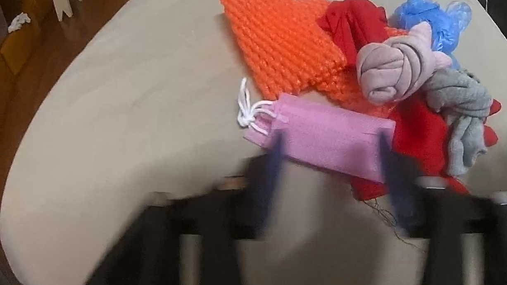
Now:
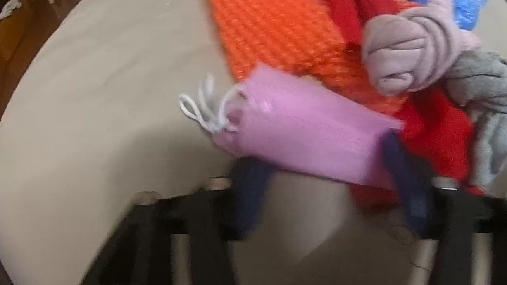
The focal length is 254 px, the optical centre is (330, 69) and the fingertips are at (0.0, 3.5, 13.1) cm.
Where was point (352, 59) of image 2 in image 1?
[350, 76]
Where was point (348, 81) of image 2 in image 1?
[346, 95]
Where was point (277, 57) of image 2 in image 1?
[294, 75]
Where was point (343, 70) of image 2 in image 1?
[343, 86]
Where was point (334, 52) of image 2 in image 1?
[339, 68]
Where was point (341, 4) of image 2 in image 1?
[341, 32]
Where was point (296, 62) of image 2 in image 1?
[310, 77]
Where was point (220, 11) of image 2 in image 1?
[244, 40]
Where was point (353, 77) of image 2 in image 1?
[351, 91]
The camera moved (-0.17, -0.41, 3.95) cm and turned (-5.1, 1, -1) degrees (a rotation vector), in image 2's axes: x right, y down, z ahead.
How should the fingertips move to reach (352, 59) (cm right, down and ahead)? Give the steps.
Match in image 1: (350, 76)
Lens distortion: small
Corrected for the turn = (350, 76) rotated by (5.1, -1, 1) degrees = (346, 54)
Parallax in x = 346 − 352 = -6 px, too small to triangulate
Depth by eye ≈ 14.6 cm
Right of the camera = (x − centre x) × depth / focal length = (352 − 330) × 14.6 / 254 = 1.3 cm
Down from the camera = (y − centre y) × depth / focal length = (59 − 69) × 14.6 / 254 = -0.6 cm
Offset = (right, down, depth) − fingertips = (1.3, -0.6, 14.6) − (0.0, 3.5, 13.1) = (1.3, -4.1, 1.5) cm
Between the fingers? no
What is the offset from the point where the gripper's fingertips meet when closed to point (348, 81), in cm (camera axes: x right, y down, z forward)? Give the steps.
Match in image 1: (346, 95)
Lens distortion: small
Corrected for the turn = (346, 95) rotated by (5.1, -1, 1) degrees = (341, 73)
Parallax in y = 73 − 81 = -8 px, too small to triangulate
Depth by eye ≈ 14.1 cm
Right of the camera = (x − centre x) × depth / focal length = (348 − 330) × 14.1 / 254 = 1.0 cm
Down from the camera = (y − centre y) × depth / focal length = (81 − 69) × 14.1 / 254 = 0.7 cm
Offset = (right, down, depth) − fingertips = (1.0, 0.7, 14.1) − (0.0, 3.5, 13.1) = (1.0, -2.8, 1.0) cm
Between the fingers? no
